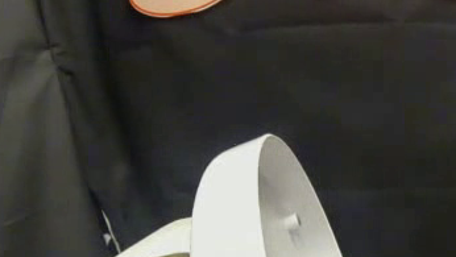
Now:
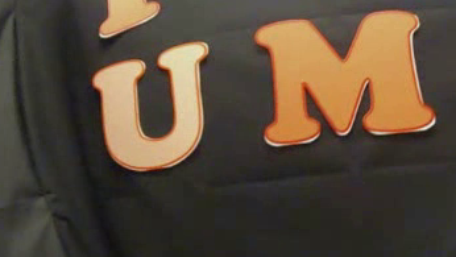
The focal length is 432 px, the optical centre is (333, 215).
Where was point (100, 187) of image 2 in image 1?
[112, 41]
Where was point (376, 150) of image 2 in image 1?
[420, 8]
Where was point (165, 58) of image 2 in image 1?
out of view
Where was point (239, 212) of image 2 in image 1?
[269, 61]
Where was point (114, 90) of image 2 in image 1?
out of view
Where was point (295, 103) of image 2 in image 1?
out of view
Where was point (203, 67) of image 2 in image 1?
out of view
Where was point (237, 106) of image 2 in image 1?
out of view
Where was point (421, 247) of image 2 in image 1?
out of view
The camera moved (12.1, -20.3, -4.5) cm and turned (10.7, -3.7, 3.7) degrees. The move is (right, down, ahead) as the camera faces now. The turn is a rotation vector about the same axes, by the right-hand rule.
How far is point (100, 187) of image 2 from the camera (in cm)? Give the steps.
In image 1: (112, 41)
Lens distortion: too large to triangulate
Depth ≈ 106.5 cm
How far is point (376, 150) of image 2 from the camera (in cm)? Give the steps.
In image 1: (420, 8)
Lens distortion: too large to triangulate
Depth ≈ 95.5 cm
